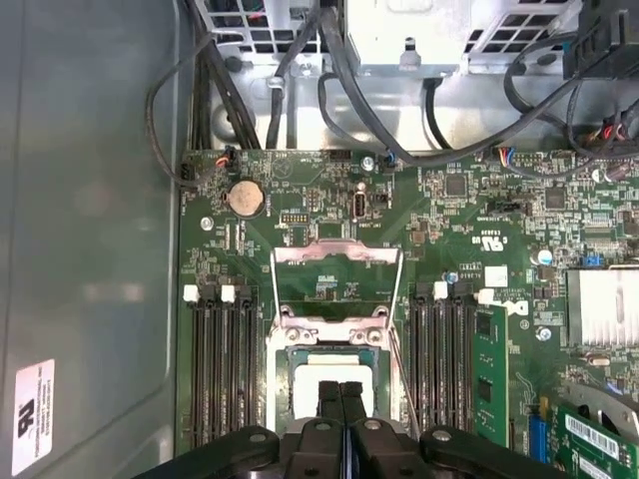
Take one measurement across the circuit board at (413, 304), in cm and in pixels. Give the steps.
Actual size ≈ 21.8 cm
Edges: (182, 300), (567, 307)
Size in pixels = √((567 − 182)² + (307 − 300)²) = 385 px
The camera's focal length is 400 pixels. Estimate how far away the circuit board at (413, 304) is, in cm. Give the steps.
Depth = focal length × actual size / size in pixels = 400 × 21.8 / 385 = 22.6 cm
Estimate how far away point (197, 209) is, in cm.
23.4
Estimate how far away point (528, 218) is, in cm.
23.0
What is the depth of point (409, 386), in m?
0.22
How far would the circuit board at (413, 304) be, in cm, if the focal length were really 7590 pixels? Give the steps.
Depth = focal length × actual size / size in pixels = 7590 × 21.8 / 385 = 429.8 cm
